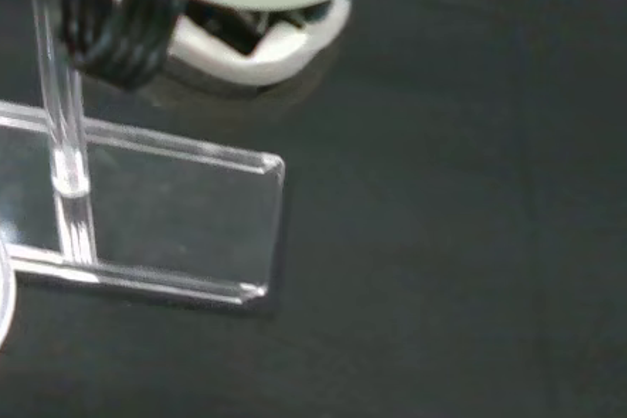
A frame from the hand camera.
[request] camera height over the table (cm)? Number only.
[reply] 33.8
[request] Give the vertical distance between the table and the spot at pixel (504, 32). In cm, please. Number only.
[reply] 0.0
